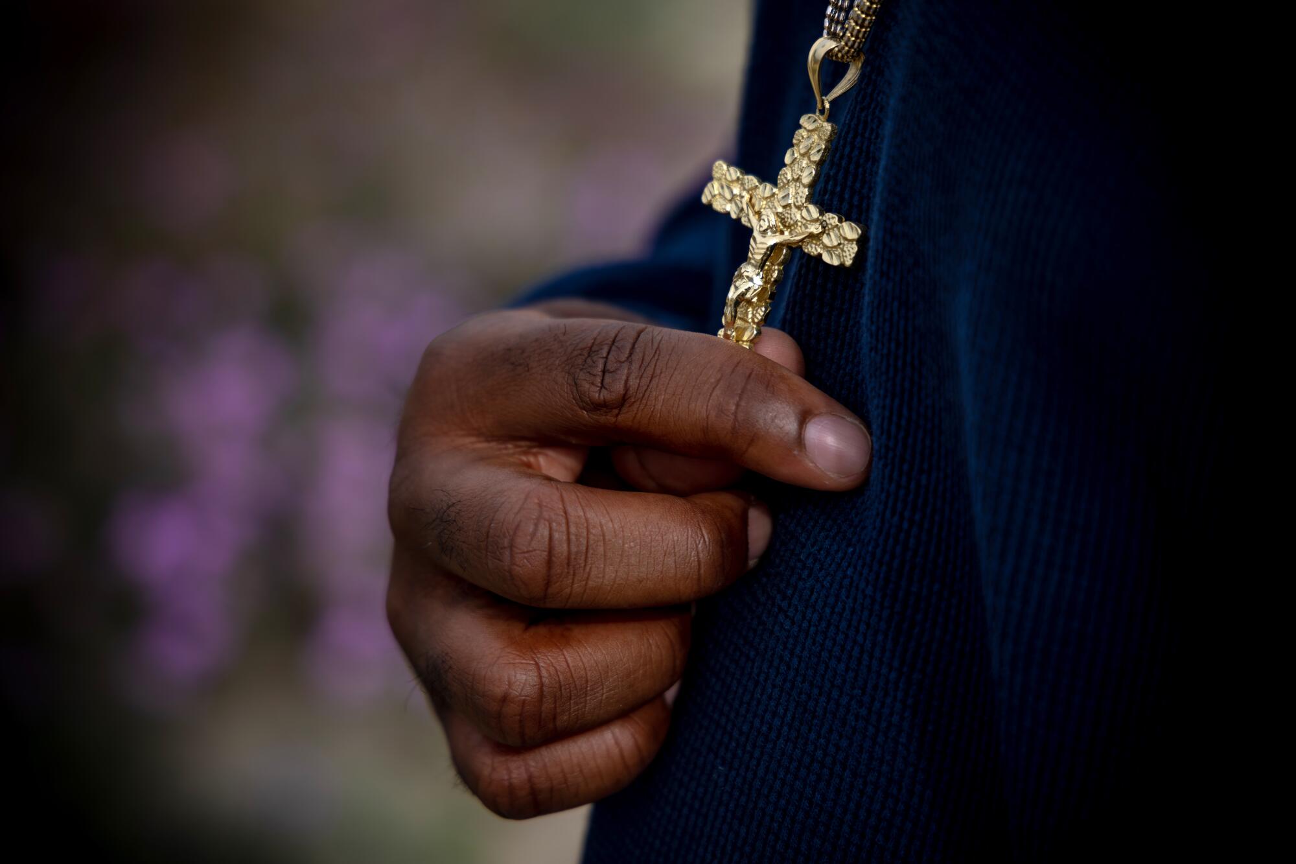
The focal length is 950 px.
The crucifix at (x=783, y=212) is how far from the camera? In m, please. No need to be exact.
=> 0.17 m
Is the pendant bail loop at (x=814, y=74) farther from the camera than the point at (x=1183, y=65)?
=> Yes
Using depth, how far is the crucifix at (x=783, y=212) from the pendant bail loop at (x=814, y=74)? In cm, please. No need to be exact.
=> 2 cm
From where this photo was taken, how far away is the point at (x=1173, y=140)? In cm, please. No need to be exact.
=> 12 cm
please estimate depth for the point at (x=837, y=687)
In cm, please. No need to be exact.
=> 16 cm
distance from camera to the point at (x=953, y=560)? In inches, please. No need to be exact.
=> 6 in
